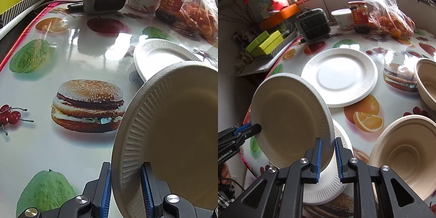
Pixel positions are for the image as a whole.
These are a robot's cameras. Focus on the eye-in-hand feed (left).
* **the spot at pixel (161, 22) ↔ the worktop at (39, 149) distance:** 43.5cm
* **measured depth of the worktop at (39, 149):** 17.1cm
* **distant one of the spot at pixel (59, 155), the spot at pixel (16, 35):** The spot at pixel (16, 35)
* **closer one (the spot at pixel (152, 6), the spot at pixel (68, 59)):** The spot at pixel (68, 59)
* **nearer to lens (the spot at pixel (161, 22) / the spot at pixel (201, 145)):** The spot at pixel (201, 145)
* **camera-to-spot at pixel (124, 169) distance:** 10.8cm
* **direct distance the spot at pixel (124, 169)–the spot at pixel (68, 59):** 20.6cm
